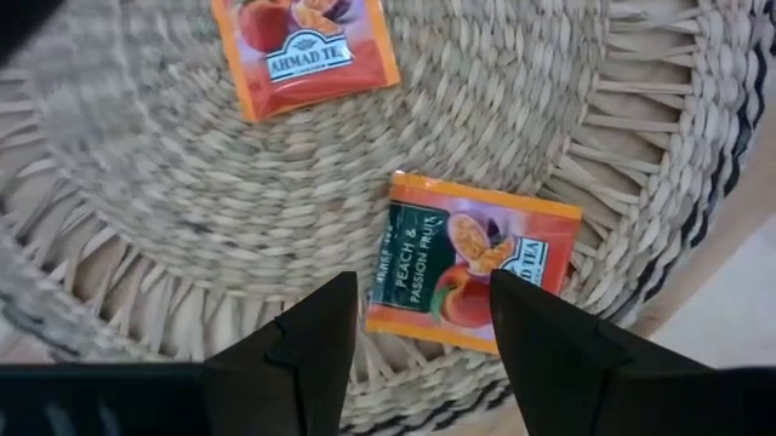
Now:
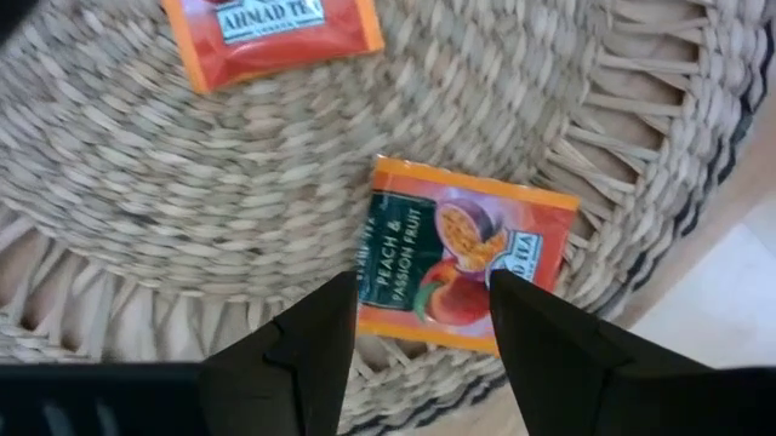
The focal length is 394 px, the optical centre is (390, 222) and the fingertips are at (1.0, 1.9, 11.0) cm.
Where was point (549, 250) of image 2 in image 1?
[555, 255]
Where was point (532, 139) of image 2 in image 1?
[536, 156]
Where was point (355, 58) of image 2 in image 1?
[377, 91]
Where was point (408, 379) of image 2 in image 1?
[425, 380]
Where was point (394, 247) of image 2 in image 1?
[411, 252]
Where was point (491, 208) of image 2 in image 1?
[499, 218]
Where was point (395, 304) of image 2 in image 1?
[413, 306]
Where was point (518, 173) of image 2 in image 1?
[524, 187]
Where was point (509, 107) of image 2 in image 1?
[513, 128]
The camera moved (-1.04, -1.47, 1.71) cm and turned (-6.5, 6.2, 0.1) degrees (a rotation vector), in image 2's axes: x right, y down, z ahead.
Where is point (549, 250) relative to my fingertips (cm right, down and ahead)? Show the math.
In image 1: (555, 255)
Lens distortion: small
Without the rotation = (555, 255) rotated by (6.5, -6.2, -0.1) degrees = (506, 210)
Disparity in x = 506 - 549 = -43 px
Pixels from centre = 506 - 390 = 116 px
Depth = (focal length × move right - pixels from centre × move ahead) / disparity = (394 × (-1.04) - 116 × 1.71) / (-43) = (-409.76 - 198.36) / (-43) = -608.12 / (-43) = 14.1 cm
Right of the camera = (x - centre x) × depth / focal length = (549 - 390) × 14.1 / 394 = 5.7 cm
Down from the camera = (y - centre y) × depth / focal length = (250 - 222) × 14.1 / 394 = 1.0 cm
Offset = (right, down, depth) - fingertips = (5.7, 1.0, 14.1) - (1.0, 1.9, 11.0) = (4.7, -0.9, 3.1) cm
If I closed now, would that point be between the fingertips? no
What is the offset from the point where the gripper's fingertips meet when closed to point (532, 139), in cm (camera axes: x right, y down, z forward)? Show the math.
In image 1: (536, 156)
Lens distortion: small
Without the rotation = (536, 156) rotated by (6.5, -6.2, -0.1) degrees = (492, 112)
Disparity in x = 492 - 532 = -40 px
Pixels from centre = 492 - 390 = 102 px
Depth = (focal length × move right - pixels from centre × move ahead) / disparity = (394 × (-1.04) - 102 × 1.71) / (-40) = (-409.76 - 174.42) / (-40) = -584.18 / (-40) = 14.6 cm
Right of the camera = (x - centre x) × depth / focal length = (532 - 390) × 14.6 / 394 = 5.3 cm
Down from the camera = (y - centre y) × depth / focal length = (139 - 222) × 14.6 / 394 = -3.1 cm
Offset = (right, down, depth) - fingertips = (5.3, -3.1, 14.6) - (1.0, 1.9, 11.0) = (4.3, -5.0, 3.6) cm
If I closed now, would that point be between the fingertips? no
